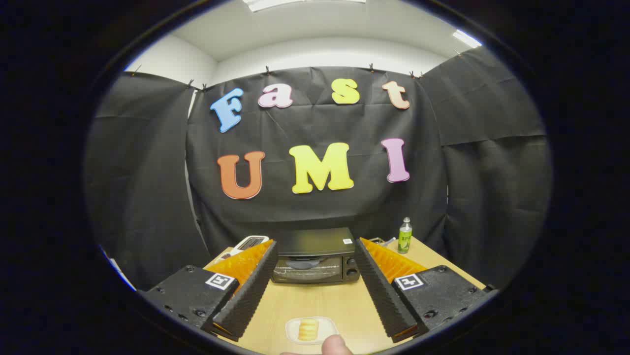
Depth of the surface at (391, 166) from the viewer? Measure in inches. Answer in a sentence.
Measured from the camera, the surface at (391, 166) is 35.9in away.
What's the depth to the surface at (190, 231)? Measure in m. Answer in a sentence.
The surface at (190, 231) lies at roughly 0.694m from the camera.
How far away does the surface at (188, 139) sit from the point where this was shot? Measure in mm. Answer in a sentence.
From the lens, the surface at (188, 139) is about 761mm away.
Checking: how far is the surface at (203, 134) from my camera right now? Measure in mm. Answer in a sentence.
The range from the camera to the surface at (203, 134) is 804mm.
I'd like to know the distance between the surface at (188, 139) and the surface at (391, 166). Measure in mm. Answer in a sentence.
Taking depth into account, the surface at (188, 139) and the surface at (391, 166) are 1376mm apart.
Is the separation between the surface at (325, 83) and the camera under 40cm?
No
